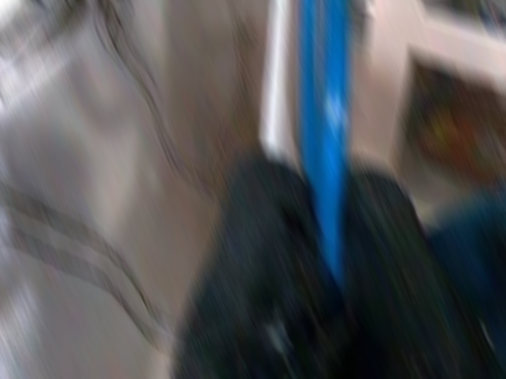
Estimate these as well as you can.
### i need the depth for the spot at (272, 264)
6.7 centimeters

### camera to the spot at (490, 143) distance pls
81.4 centimeters

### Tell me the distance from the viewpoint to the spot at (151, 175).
16.8 centimeters

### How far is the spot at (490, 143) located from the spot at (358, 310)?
82.8 centimeters

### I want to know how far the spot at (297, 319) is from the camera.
6.3 centimeters

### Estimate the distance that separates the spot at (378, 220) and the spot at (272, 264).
1.7 centimeters

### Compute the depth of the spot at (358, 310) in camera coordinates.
6.6 centimeters

